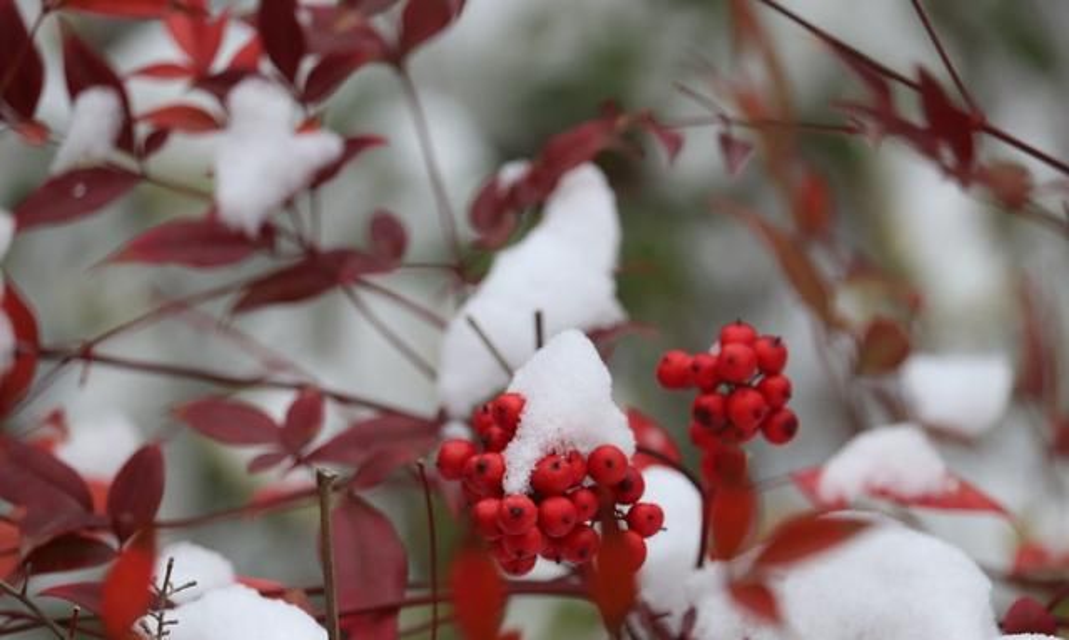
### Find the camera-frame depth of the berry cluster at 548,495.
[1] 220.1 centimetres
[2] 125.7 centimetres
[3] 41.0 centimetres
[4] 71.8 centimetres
3

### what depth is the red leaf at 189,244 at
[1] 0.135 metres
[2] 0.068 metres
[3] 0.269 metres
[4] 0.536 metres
4

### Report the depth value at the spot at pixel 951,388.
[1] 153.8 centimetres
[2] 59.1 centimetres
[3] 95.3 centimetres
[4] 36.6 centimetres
2

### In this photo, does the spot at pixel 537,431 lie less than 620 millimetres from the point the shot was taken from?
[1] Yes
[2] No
1

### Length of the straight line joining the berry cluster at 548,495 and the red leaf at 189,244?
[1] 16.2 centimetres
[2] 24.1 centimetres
1

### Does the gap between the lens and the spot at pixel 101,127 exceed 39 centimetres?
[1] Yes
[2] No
1

